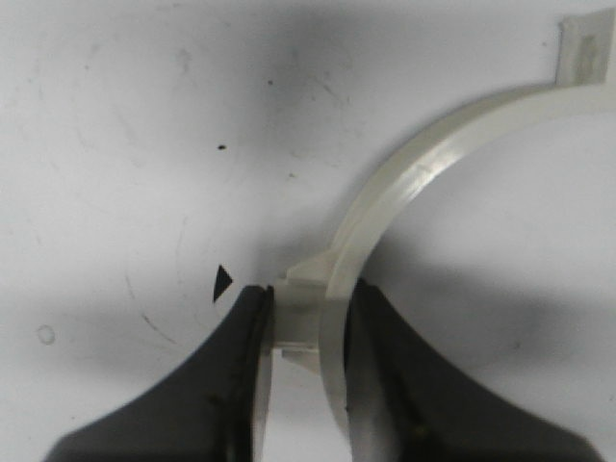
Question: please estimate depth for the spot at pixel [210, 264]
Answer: 12.9 cm

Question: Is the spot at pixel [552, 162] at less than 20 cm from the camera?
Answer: yep

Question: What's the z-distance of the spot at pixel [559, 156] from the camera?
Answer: 12.4 cm

